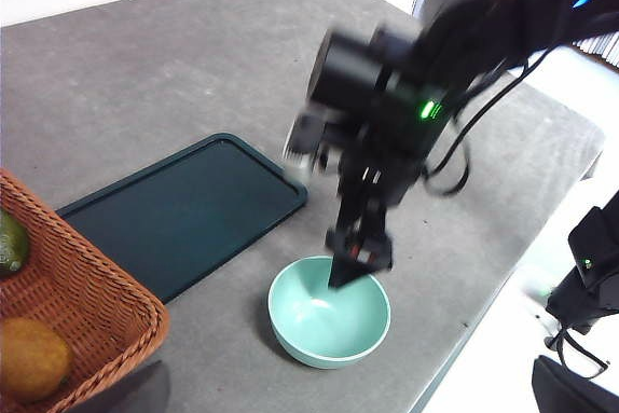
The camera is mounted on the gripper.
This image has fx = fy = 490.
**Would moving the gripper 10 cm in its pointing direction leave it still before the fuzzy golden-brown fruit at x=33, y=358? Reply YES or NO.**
YES

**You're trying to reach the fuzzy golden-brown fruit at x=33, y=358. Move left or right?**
left

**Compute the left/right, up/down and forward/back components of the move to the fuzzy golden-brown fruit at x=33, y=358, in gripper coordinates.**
24.6 cm left; 13.7 cm down; 22.1 cm forward

